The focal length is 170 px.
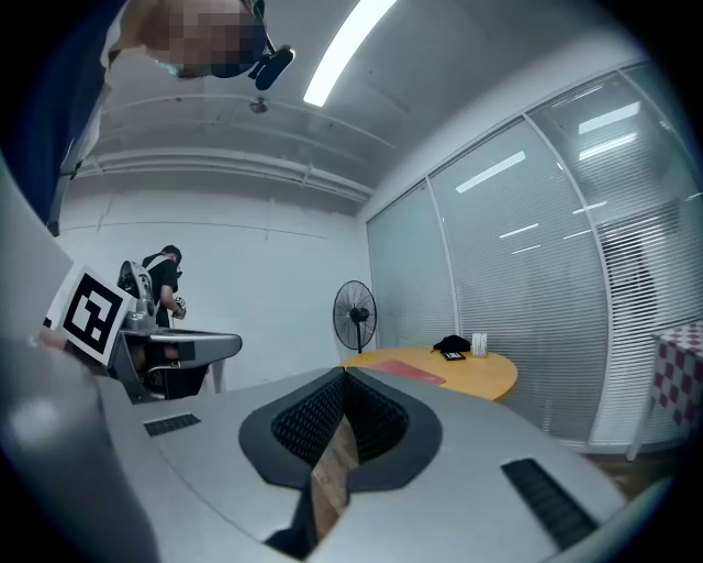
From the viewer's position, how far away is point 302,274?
195.9 centimetres

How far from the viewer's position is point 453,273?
1.250 meters

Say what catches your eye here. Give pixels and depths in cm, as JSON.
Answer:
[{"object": "table", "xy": [482, 378], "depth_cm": 50.6}]

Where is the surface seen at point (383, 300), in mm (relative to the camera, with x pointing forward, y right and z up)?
(1967, 400, -200)

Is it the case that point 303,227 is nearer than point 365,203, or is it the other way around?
point 303,227

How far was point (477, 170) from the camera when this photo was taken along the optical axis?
100.9cm

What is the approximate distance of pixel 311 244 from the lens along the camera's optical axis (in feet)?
6.890

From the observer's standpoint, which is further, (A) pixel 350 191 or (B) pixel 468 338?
(A) pixel 350 191

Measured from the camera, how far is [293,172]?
1.700 m

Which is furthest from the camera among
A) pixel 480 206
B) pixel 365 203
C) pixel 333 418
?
pixel 365 203

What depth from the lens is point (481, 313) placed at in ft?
3.376

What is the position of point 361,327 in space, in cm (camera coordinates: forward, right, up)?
(183.0, 12.7, -48.3)

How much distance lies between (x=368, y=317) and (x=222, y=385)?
5.598ft

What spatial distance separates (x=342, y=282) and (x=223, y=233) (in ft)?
5.134

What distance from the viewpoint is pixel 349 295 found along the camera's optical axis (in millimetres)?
1855

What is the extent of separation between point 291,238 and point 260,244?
0.387 meters

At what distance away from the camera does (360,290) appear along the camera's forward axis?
1889 millimetres

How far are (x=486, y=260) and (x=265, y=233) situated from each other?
7.261 ft
